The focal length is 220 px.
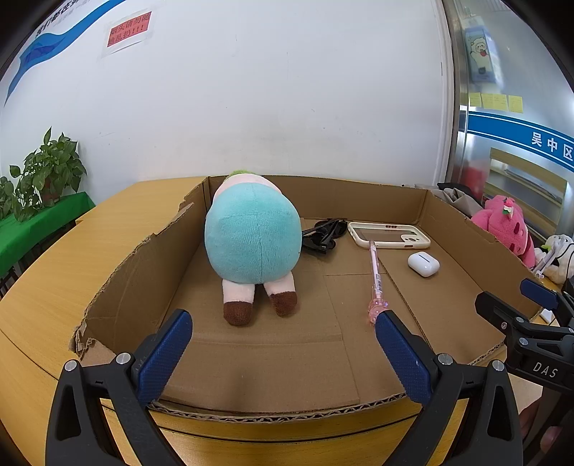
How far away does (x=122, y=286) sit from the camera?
0.128 meters

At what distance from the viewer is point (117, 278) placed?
0.124 metres

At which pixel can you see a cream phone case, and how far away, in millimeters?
(389,239), 336 millimeters

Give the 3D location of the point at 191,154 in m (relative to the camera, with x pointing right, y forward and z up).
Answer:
(-0.335, 0.707, 0.340)

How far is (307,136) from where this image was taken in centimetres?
70.5

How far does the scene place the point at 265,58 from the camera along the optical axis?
545 mm

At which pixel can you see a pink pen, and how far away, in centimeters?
(375, 280), 22.9 centimeters

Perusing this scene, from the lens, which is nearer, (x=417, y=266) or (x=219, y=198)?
(x=219, y=198)

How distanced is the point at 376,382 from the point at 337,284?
0.123 meters

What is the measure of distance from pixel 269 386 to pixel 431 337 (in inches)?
6.29

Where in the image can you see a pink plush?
[508,229]

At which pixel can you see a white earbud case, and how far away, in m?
(423,264), 0.248 m

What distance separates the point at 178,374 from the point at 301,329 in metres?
0.111

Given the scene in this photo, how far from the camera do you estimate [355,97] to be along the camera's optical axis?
629 millimetres

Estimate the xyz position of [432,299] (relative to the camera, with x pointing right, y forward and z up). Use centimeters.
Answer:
(18.0, 21.7, -6.2)

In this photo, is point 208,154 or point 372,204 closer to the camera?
point 372,204

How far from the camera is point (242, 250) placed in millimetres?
172

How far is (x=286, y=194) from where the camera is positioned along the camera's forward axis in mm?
370

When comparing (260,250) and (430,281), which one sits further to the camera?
(430,281)

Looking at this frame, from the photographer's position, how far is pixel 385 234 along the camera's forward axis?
0.351m

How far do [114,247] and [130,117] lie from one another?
26.00 inches

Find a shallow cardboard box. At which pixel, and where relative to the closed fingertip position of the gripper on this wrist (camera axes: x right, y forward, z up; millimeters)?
(136, 272), offset (-116, 18, 14)
